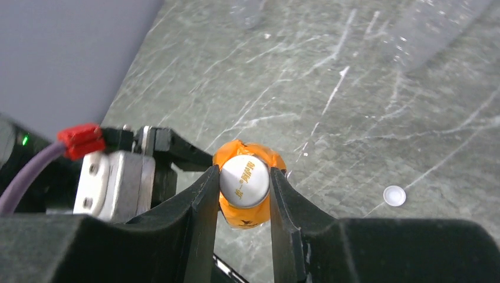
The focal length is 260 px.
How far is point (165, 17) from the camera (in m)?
0.647
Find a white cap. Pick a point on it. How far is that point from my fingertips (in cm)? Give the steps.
Where the fingertips would meet: pixel (244, 172), depth ≈ 14.9 cm
White cap: pixel (243, 179), depth ≈ 15.0 cm
Forward = object depth - fingertip depth = 15.0 - 14.9 = 0.1 cm
Right of the fingertips ≈ -0.1 cm
Down from the fingertips ≈ 0.4 cm
Straight-line distance = √(forward² + right² + down²) = √(0.1² + (-0.1)² + 0.4²) = 0.4 cm
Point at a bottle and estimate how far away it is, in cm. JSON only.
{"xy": [245, 160], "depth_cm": 15.2}
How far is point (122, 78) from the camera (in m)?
0.678
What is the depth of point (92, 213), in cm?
14.5
